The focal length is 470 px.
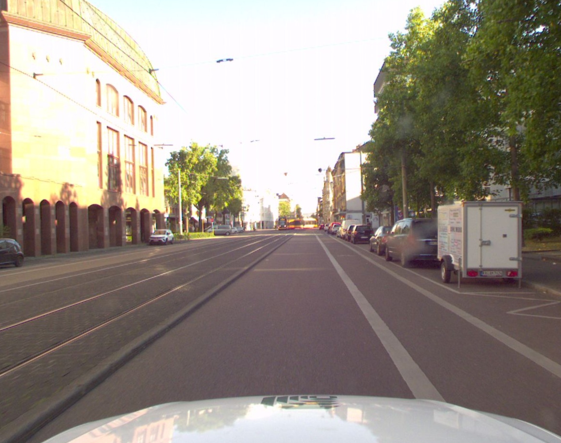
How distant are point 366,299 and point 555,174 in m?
17.4

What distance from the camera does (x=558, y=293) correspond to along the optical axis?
380 inches

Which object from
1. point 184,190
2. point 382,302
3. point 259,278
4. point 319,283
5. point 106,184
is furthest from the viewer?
point 184,190

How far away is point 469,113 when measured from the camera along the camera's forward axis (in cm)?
2019

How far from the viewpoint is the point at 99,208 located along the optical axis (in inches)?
1522

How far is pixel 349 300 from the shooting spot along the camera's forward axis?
30.7 feet

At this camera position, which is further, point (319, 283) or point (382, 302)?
point (319, 283)

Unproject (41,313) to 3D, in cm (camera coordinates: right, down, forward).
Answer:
(-420, 162, 836)

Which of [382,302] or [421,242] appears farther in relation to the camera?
[421,242]

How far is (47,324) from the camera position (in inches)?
291

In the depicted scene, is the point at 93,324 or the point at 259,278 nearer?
the point at 93,324

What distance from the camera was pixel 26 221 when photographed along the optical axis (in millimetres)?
32620

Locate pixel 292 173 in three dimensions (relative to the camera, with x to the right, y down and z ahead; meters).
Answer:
(1.07, -3.81, 37.43)

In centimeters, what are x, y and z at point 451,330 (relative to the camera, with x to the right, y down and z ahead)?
(240, 150, 643)

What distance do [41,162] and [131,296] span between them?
2754cm

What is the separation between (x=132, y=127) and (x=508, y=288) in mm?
41407

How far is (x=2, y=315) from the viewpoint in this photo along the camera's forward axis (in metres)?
8.48

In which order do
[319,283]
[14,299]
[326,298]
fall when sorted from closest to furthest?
[326,298] → [14,299] → [319,283]

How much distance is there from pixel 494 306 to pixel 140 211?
49.0 metres

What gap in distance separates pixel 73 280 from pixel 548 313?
40.6ft

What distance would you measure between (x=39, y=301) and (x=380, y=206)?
43.2 meters

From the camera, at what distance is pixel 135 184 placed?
46173mm

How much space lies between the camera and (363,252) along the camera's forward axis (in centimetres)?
2524
